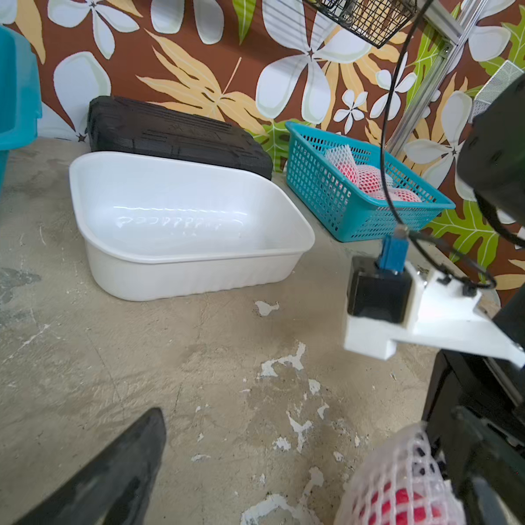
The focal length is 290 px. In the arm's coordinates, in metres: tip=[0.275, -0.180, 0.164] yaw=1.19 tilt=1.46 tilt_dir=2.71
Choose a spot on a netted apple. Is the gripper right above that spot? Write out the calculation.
Netted apple: at (392, 491)
Going straight down, the gripper lands: below the picture
Offset right in the picture: about 0.084 m
Offset up in the picture: about 0.019 m
Picture right, in the arm's axes = (cos(yaw), sin(yaw)) = (cos(1.19), sin(1.19)) = (0.372, 0.928)
Picture up, in the arm's axes = (-sin(yaw), cos(yaw)) = (-0.928, 0.372)
Move = offset right * picture right + offset up * picture up = 0.084 * (0.372, 0.928) + 0.019 * (-0.928, 0.372) = (0.014, 0.085) m
Goal = tip + move = (0.275, -0.180) + (0.014, 0.085) = (0.289, -0.095) m
Distance to move = sqrt(0.014^2 + 0.085^2) = 0.086 m
Lined up (within 0.02 m)? 0.086 >= 0.02, so no
